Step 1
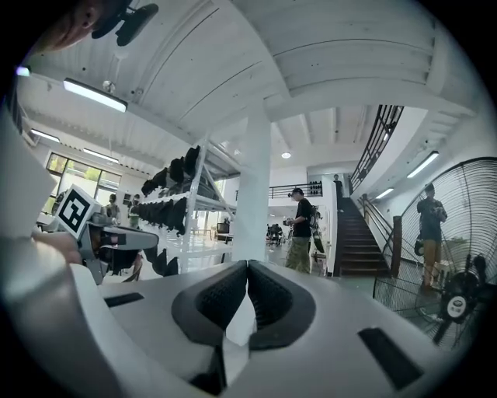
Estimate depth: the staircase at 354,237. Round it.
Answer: 2.6 meters
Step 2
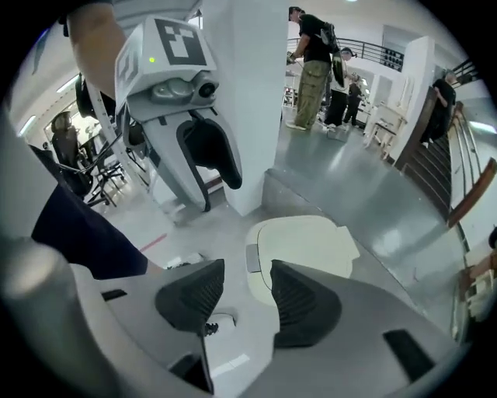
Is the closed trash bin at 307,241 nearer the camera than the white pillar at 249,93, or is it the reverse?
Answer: the closed trash bin
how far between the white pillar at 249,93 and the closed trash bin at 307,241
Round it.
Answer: 0.5 meters
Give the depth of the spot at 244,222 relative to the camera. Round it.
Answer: 0.8 meters
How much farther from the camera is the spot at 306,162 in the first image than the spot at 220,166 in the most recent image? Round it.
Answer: 6.0 meters
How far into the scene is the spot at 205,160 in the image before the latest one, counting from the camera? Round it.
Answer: 1.1 meters
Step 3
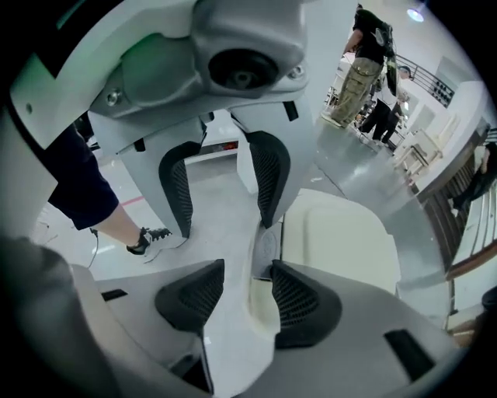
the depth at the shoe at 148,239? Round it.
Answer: 0.4 meters
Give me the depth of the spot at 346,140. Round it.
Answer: 0.8 meters
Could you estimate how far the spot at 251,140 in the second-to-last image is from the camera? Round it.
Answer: 0.5 meters
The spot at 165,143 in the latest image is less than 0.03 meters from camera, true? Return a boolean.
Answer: false
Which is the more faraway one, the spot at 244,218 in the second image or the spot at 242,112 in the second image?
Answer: the spot at 244,218 in the second image
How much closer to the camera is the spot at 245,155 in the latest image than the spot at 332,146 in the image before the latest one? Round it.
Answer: 0.5 meters
